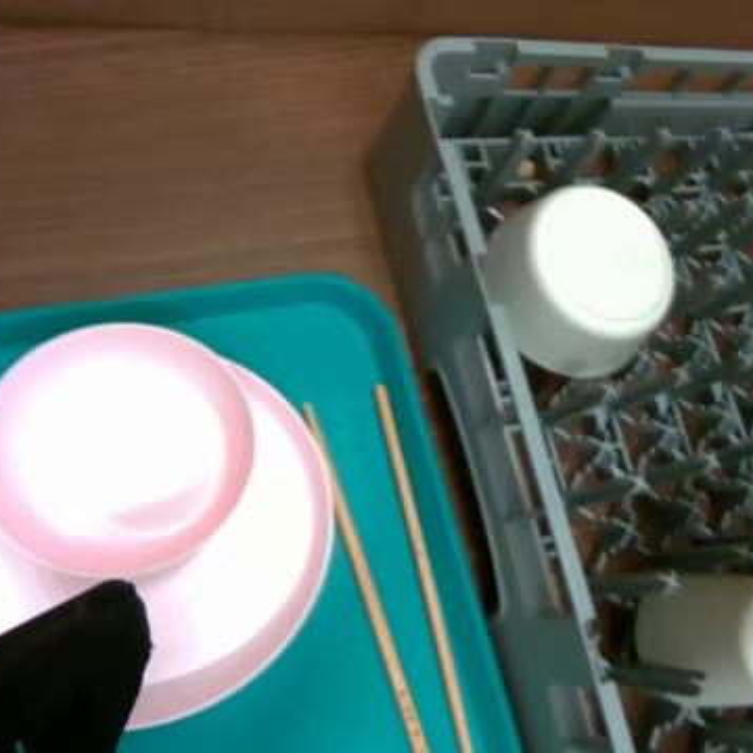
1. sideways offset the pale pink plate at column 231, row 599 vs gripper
Left: 0.126 metres
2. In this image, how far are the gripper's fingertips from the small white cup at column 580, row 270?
0.305 metres
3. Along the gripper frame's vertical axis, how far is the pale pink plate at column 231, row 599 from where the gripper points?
Down: 0.186 metres
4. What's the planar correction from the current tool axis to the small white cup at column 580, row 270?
Right: 0.060 metres, down: 0.041 metres
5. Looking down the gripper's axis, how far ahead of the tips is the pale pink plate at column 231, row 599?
0.195 metres
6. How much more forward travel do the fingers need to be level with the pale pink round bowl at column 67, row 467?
0.216 metres
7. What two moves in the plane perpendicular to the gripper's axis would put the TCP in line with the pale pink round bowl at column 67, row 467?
Left: 0.204 metres, down: 0.118 metres
